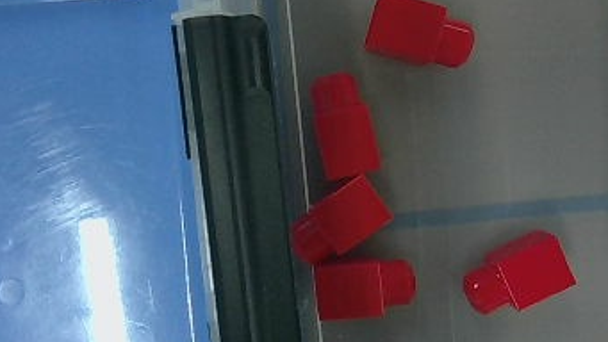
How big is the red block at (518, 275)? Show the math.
Actual span ~ 5.9 cm
Opposite edges: (468, 299), (563, 254)
Span in the image = sqrt((563 - 468)**2 + (299 - 254)**2) = 105 px
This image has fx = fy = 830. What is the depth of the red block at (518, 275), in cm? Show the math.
Depth = focal length * actual span / span in the image = 830 * 5.9 / 105 = 46.6 cm
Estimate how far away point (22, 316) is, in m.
0.50
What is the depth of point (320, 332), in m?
0.50
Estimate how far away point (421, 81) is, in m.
0.49
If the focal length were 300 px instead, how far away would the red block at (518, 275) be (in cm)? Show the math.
Depth = focal length * actual span / span in the image = 300 * 5.9 / 105 = 16.9 cm
